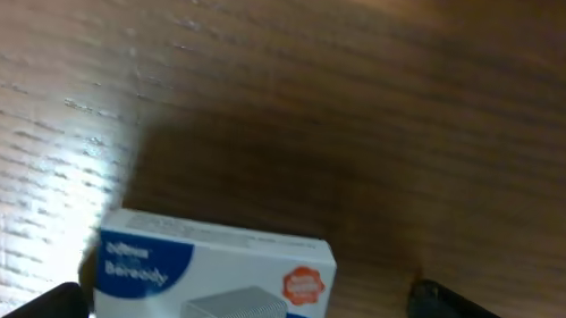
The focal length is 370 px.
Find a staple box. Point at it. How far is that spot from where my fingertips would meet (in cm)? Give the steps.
Where the fingertips would meet: pixel (241, 311), depth ≈ 9.5 cm
Staple box: pixel (213, 298), depth ≈ 7.9 cm
Ahead = object depth - fingertip depth = 7.9 - 9.5 = -1.6 cm
Right of the fingertips ≈ -0.6 cm
Down from the fingertips ≈ -0.9 cm
Total distance = √(ahead² + right² + down²) = √((-1.6)² + (-0.6)² + (-0.9)²) = 1.9 cm
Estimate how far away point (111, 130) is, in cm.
8.6
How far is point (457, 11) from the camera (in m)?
0.077
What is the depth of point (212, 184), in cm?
8.9
